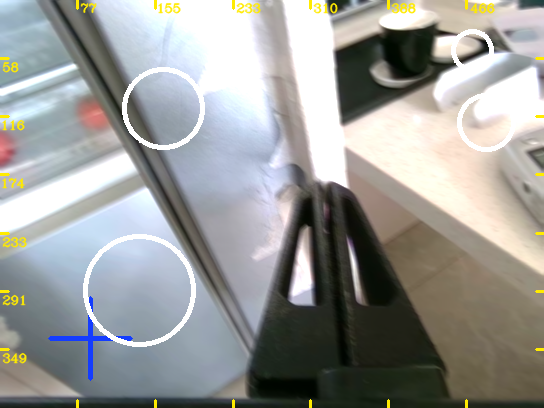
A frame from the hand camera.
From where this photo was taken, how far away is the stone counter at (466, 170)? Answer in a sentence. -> The stone counter at (466, 170) sits 44.4 cm from the camera.
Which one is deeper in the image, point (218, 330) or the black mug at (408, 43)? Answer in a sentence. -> Of the black mug at (408, 43) and point (218, 330), the one sitting further away is point (218, 330).
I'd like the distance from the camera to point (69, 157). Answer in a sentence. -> The image puts point (69, 157) at a depth of 69.4 cm.
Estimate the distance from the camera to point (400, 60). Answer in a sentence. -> The camera sees point (400, 60) at a depth of 61.8 cm.
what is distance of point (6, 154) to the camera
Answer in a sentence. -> Measured from the camera, point (6, 154) is 65.8 cm away.
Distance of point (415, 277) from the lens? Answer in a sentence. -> The depth of point (415, 277) is 130.4 cm.
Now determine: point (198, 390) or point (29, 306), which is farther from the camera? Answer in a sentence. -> Between point (198, 390) and point (29, 306), the object deeper in the scene is point (198, 390).
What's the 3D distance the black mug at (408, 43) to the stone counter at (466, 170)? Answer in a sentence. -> The straight-line distance between the black mug at (408, 43) and the stone counter at (466, 170) is 26.8 cm.
